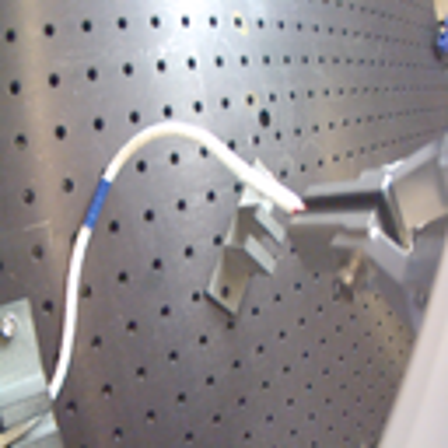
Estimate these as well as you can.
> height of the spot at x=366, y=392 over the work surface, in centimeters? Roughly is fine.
about 0cm
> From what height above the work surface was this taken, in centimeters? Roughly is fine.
about 22cm
